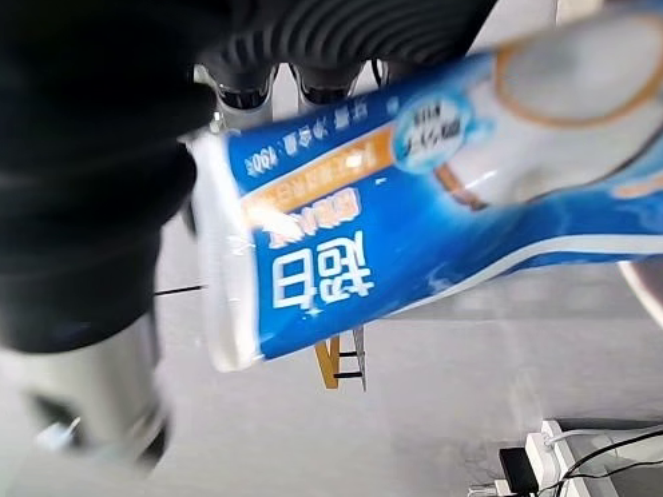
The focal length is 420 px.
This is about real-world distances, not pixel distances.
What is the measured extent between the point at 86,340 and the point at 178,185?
35 mm

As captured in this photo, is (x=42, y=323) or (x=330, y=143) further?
(x=330, y=143)

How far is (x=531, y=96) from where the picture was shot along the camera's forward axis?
3.79 inches

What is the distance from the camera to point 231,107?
0.125 m

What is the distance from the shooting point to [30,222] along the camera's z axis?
6.0cm

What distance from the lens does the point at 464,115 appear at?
0.335ft

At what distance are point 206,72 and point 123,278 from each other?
57 mm

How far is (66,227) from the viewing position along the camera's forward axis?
0.063 m

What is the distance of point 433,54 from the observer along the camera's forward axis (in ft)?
0.273

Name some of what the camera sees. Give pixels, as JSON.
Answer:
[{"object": "tube", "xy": [452, 233]}]

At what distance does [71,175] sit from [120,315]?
3.1 cm

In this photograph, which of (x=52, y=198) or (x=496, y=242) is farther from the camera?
(x=496, y=242)

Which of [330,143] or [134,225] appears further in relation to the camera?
[330,143]

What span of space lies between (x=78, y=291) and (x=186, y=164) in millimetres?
31

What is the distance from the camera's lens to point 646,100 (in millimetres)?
88

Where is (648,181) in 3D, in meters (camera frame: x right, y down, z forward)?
(0.061, -0.013, 0.091)

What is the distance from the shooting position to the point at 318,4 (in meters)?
0.073

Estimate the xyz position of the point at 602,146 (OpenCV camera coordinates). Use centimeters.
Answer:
(5.4, -2.0, 9.4)
